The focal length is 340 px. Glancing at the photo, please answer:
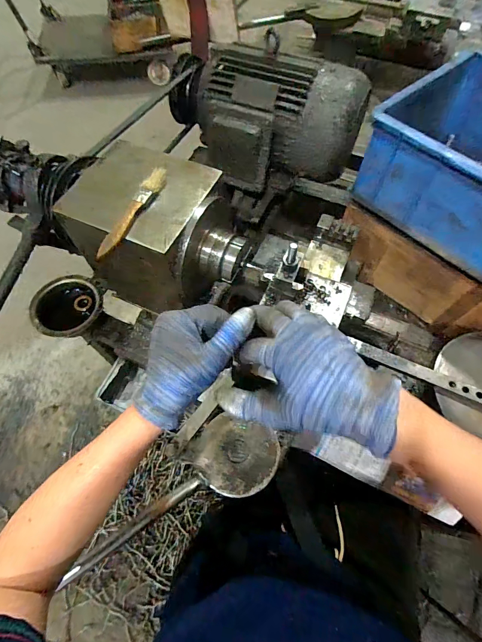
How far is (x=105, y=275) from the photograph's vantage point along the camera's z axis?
591 millimetres

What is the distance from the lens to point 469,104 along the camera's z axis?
1.999ft

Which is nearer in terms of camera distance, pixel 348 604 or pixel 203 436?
pixel 348 604

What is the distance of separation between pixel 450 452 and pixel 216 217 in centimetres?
57.6

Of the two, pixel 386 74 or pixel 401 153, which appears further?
pixel 386 74

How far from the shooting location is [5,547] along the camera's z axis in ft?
0.890

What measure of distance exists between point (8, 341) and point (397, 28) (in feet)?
5.678

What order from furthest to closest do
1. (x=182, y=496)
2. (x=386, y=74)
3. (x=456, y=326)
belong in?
(x=386, y=74)
(x=456, y=326)
(x=182, y=496)

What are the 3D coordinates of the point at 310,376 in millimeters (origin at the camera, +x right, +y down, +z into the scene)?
(50, 40, 241)

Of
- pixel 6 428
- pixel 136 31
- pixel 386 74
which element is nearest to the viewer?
pixel 386 74

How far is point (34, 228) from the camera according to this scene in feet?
1.673

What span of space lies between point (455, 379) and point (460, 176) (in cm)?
27.5

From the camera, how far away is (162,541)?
110.3cm

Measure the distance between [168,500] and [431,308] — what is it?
554 millimetres

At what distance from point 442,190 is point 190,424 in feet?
1.554

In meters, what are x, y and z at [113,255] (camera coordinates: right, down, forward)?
(-0.221, -0.113, 0.582)

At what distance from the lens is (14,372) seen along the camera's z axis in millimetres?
1434

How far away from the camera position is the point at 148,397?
0.286 meters

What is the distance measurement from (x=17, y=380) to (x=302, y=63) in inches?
58.25

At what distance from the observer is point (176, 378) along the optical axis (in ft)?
0.908

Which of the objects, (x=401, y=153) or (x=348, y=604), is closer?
(x=348, y=604)

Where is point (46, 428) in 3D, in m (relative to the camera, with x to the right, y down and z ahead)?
(-0.768, 0.427, 1.330)

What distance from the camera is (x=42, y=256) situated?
1.431 metres
